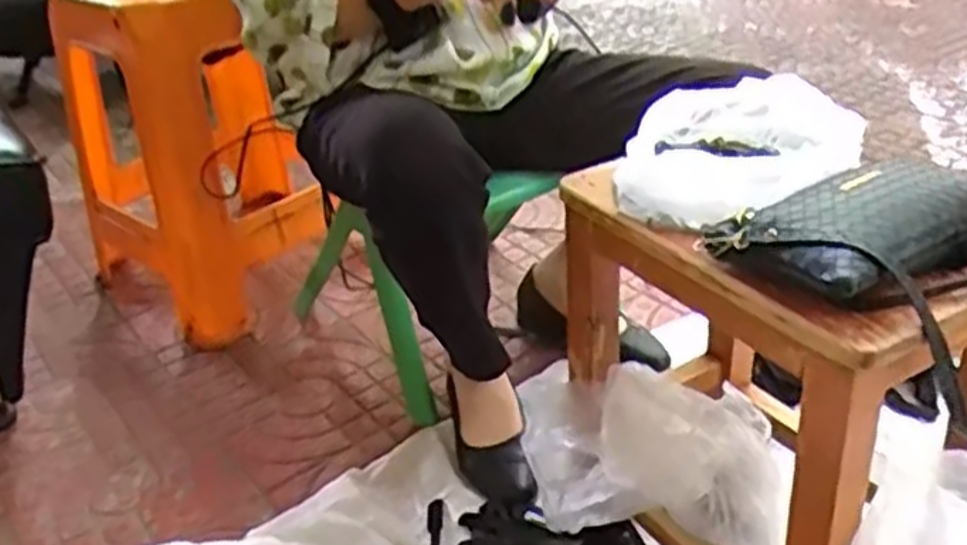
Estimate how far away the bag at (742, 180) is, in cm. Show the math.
Edge pixels: (615, 202), (860, 115)
True size: about 21.1 cm
Size in pixels = sqrt((860 - 615)^2 + (202 - 115)^2) = 260 px
Focal length: about 910 px
Depth = focal length * true size / size in pixels = 910 * 21.1 / 260 = 73.8 cm
